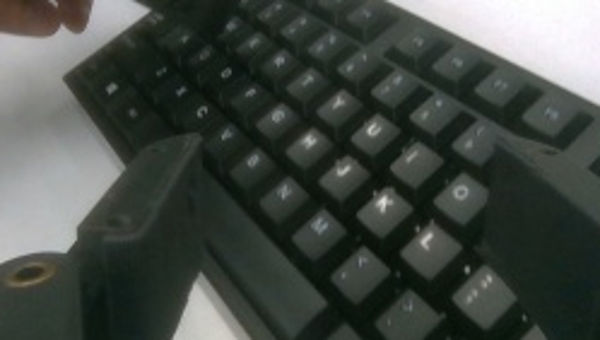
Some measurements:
- Tell me how much more distant point (x=540, y=54) is than point (x=372, y=314). [mm]
- 60 mm
- quick check: point (x=420, y=336) or point (x=300, y=249) closer to cam?
- point (x=420, y=336)
- What distance separates point (x=372, y=314) from point (x=300, y=249) (mm)?
- 30 mm
